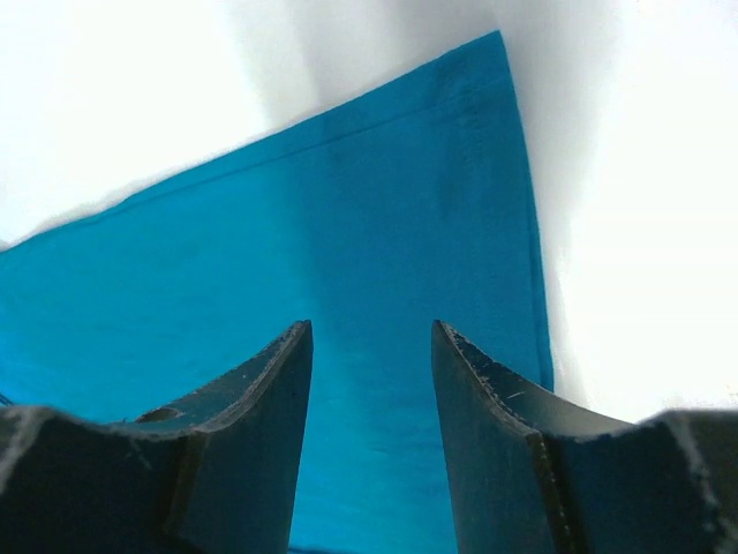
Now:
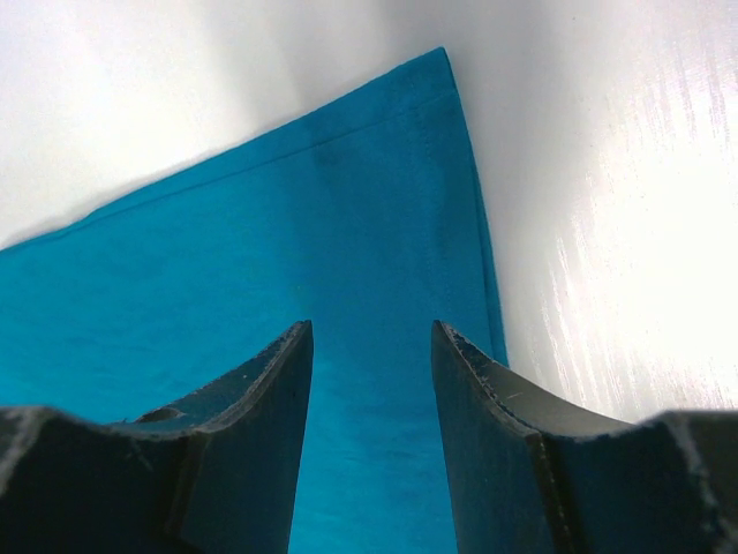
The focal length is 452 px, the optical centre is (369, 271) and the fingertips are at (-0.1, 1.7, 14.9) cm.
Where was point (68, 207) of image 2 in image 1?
[103, 192]
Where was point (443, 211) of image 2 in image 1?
[490, 199]
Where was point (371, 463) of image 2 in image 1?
[401, 455]
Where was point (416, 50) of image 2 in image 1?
[469, 34]
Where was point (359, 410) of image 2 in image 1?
[389, 401]
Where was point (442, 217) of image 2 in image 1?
[489, 205]
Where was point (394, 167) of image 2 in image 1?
[440, 154]
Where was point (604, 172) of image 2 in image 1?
[655, 162]
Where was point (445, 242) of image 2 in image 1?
[491, 231]
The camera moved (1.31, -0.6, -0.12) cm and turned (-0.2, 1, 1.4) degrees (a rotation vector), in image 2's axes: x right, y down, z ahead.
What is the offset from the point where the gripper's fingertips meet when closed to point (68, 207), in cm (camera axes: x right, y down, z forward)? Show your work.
Same point in image 1: (103, 192)
Lens distortion: small
Without the rotation = (103, 192) rotated by (0.2, -1, -1.4) degrees = (90, 196)
Shift in x = 90 - 68 = 22 px
Pixels from centre = 90 - 369 = -279 px
Depth = (focal length * move right - pixels from centre * move ahead) / shift = (452 * 1.31 - (-279) * (-0.12)) / 22 = (592.12 - 33.48) / 22 = 558.64 / 22 = 25.4 cm
Right of the camera = (x - centre x) * depth / focal length = (68 - 369) * 25.4 / 452 = -16.9 cm
Down from the camera = (y - centre y) * depth / focal length = (207 - 271) * 25.4 / 452 = -3.6 cm
Offset = (right, down, depth) - fingertips = (-16.9, -3.6, 25.4) - (-0.1, 1.7, 14.9) = (-16.8, -5.3, 10.5) cm
Between the fingers? no
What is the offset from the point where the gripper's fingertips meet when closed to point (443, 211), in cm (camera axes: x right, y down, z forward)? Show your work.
Same point in image 1: (490, 199)
Lens distortion: small
Without the rotation = (490, 199) rotated by (0.2, -1, -1.4) degrees = (480, 195)
Shift in x = 480 - 443 = 37 px
Pixels from centre = 480 - 369 = 111 px
Depth = (focal length * move right - pixels from centre * move ahead) / shift = (452 * 1.31 - 111 * (-0.12)) / 37 = (592.12 - (-13.32)) / 37 = 605.44 / 37 = 16.4 cm
Right of the camera = (x - centre x) * depth / focal length = (443 - 369) * 16.4 / 452 = 2.7 cm
Down from the camera = (y - centre y) * depth / focal length = (211 - 271) * 16.4 / 452 = -2.2 cm
Offset = (right, down, depth) - fingertips = (2.7, -2.2, 16.4) - (-0.1, 1.7, 14.9) = (2.8, -3.9, 1.5) cm
Between the fingers? no
